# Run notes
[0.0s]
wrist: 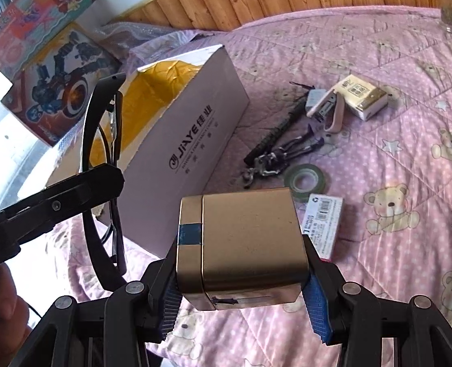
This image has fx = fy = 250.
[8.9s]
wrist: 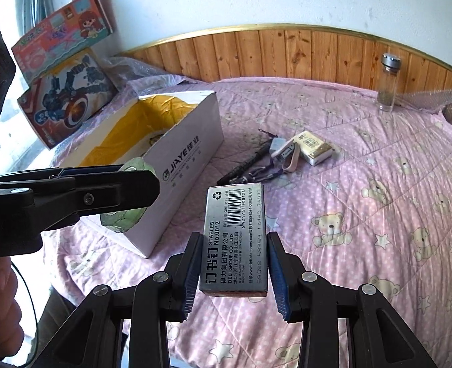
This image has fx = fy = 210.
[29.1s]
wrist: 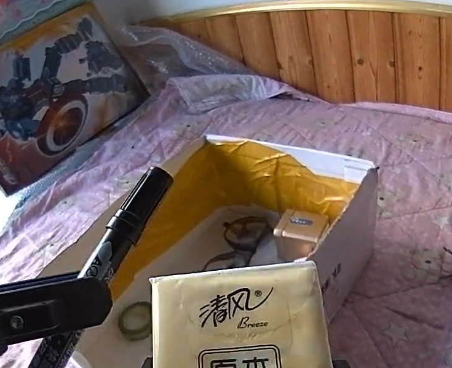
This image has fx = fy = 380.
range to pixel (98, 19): 897 millimetres
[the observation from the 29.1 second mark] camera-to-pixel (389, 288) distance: 363 millimetres
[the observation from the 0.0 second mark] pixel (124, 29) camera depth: 802 millimetres
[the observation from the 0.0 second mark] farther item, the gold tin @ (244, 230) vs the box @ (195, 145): the box
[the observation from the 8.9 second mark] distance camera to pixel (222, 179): 355 millimetres
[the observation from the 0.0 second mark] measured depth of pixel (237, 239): 98 millimetres
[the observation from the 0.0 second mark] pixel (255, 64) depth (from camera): 508 millimetres
